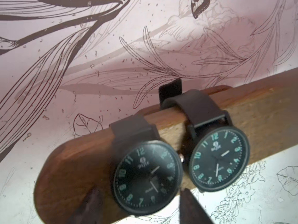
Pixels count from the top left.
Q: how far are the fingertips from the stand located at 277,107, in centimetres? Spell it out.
Eleven centimetres
